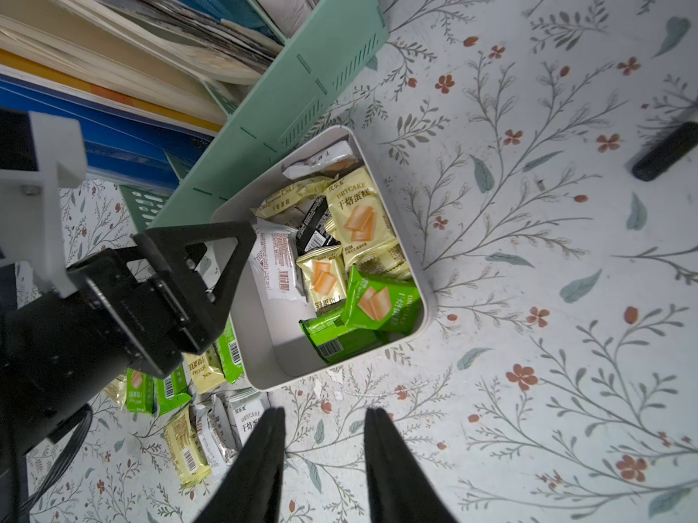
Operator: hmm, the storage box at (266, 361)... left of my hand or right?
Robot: left
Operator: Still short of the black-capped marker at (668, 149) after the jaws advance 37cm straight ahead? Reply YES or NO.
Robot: NO
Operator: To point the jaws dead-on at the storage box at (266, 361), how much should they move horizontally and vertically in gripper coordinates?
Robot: 6.8cm left and 15.1cm down
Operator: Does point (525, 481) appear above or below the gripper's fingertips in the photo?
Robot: below
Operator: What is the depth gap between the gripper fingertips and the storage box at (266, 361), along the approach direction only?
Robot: 17.5cm
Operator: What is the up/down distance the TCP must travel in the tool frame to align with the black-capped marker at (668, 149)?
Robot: 5.9cm up
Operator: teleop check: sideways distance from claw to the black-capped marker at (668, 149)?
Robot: 23.3cm right
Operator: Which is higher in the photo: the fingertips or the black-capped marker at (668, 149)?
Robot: the black-capped marker at (668, 149)
